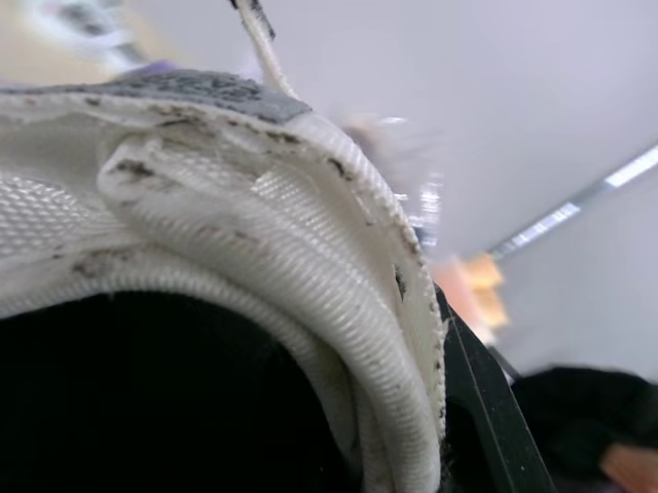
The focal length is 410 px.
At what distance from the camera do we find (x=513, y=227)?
0.983m

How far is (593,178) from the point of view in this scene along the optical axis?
2.974 feet

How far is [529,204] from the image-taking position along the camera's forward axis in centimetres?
93.9

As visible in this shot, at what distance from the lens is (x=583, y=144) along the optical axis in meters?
0.836

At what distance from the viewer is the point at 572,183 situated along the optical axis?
0.911m

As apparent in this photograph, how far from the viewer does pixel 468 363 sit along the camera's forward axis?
6.4 centimetres

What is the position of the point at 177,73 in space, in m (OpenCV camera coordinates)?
(-0.025, -0.028, 0.065)

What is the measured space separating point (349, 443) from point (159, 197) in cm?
4.5

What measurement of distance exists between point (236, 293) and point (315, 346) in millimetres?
13

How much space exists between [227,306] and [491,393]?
4.1 centimetres

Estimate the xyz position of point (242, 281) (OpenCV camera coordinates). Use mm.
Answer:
(-12, 5, 54)

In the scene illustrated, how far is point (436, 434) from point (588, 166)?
1016mm

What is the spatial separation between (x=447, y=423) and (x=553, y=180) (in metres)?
0.980

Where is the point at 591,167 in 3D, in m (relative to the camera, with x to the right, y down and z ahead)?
(0.576, -0.173, 0.884)

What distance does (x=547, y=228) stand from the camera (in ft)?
3.264

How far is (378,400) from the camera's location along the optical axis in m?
0.054

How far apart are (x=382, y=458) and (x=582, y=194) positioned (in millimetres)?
1059

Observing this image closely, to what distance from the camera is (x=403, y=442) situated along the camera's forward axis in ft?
0.179
